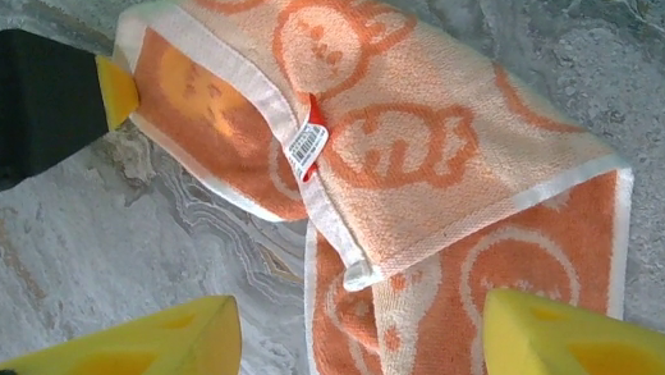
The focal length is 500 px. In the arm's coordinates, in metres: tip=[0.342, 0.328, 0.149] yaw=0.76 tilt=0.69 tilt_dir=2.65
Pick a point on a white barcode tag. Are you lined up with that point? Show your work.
White barcode tag: pixel (305, 146)
Going straight down, the gripper lands at: (429, 272)
Gap right in the image ≈ -0.049 m
Gap up in the image ≈ 0.052 m
Image right, in the arm's axes = (cos(yaw), sin(yaw)) = (cos(0.76), sin(0.76)) = (0.725, 0.689)
Image up, in the arm's axes = (-sin(yaw), cos(yaw)) = (-0.689, 0.725)
Move = gap right × image right + gap up × image up = -0.049 × (0.725, 0.689) + 0.052 × (-0.689, 0.725) = (-0.071, 0.004) m
Goal = tip + move = (0.342, 0.328) + (-0.071, 0.004) = (0.271, 0.332) m
Distance to move = √((-0.071)² + 0.004²) = 0.071 m
Lined up (within 0.02 m)? 0.071 ≥ 0.02, so no
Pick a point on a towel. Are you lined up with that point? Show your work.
Towel: pixel (316, 104)
Going straight down, the gripper lands at: (429, 272)
Gap right in the image ≈ -0.042 m
Gap up in the image ≈ 0.069 m
Image right, in the arm's axes = (cos(yaw), sin(yaw)) = (cos(0.76), sin(0.76)) = (0.725, 0.689)
Image up, in the arm's axes = (-sin(yaw), cos(yaw)) = (-0.689, 0.725)
Move = gap right × image right + gap up × image up = -0.042 × (0.725, 0.689) + 0.069 × (-0.689, 0.725) = (-0.078, 0.021) m
Goal = tip + move = (0.342, 0.328) + (-0.078, 0.021) = (0.264, 0.349) m
Distance to move = √((-0.078)² + 0.021²) = 0.081 m
Lined up (within 0.02 m)? 0.081 ≥ 0.02, so no
